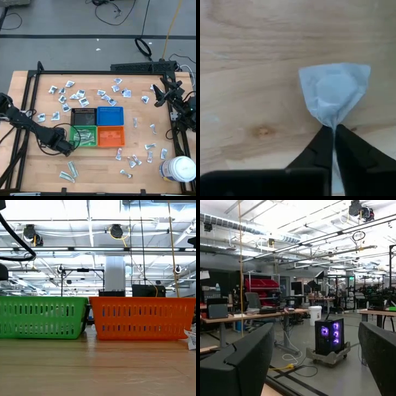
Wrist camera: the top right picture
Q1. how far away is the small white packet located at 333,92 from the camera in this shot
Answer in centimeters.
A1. 9.6 centimeters

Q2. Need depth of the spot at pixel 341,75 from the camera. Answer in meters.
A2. 0.094 meters

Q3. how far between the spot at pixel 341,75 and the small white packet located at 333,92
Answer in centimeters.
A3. 1.0 centimeters

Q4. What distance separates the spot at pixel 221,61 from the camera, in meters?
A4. 0.093 meters

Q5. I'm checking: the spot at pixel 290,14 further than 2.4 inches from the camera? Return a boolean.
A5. true

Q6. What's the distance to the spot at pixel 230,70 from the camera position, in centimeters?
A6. 9.5 centimeters

